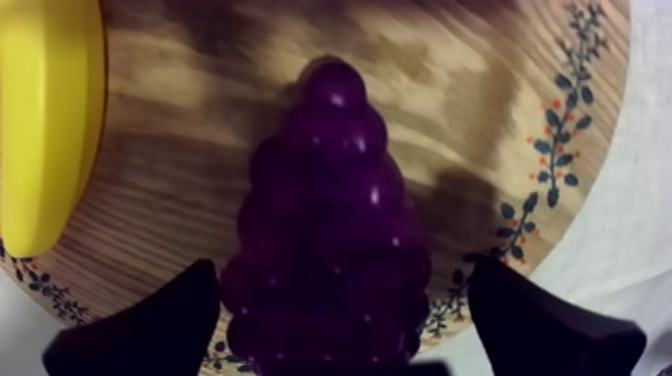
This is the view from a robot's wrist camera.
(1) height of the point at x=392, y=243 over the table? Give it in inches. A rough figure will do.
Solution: Its height is 2 inches.
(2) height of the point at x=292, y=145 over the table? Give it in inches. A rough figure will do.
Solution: It's 1 inch up.
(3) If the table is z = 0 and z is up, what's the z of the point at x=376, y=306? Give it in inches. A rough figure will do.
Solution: It's 2 inches up.
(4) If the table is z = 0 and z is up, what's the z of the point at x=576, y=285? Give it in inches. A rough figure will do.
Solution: It's 0 inches up.
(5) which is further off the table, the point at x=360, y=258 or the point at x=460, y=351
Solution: It's the point at x=360, y=258.
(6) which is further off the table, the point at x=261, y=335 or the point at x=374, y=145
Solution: The point at x=261, y=335 is higher.
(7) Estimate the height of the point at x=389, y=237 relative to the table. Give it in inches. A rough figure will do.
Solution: Its height is 2 inches.
